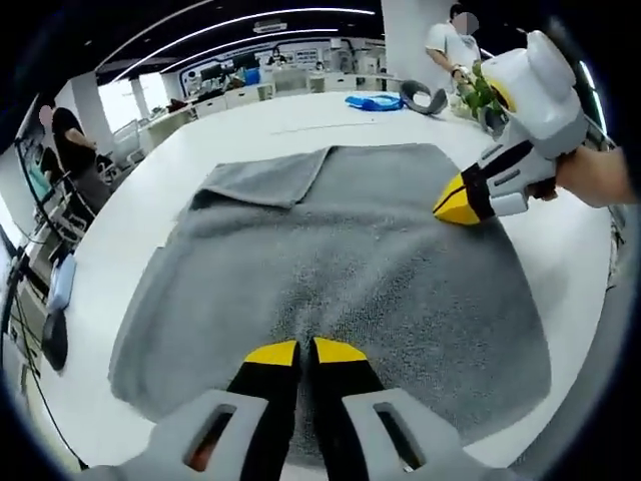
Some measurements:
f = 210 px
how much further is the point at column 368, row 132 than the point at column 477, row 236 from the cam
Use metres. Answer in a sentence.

How much farther the point at column 368, row 132 is than the point at column 477, row 236 from the camera: 0.20 meters.

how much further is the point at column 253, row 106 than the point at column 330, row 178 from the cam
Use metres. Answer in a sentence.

How much farther the point at column 253, row 106 is than the point at column 330, row 178 from the camera: 0.47 meters.

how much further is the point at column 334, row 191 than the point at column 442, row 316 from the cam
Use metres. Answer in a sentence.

How much farther the point at column 334, row 191 is than the point at column 442, row 316 from the camera: 0.10 meters.

